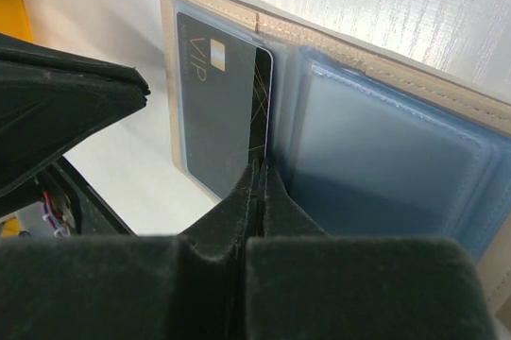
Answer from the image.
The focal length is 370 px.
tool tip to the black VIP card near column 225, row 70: 43 millimeters
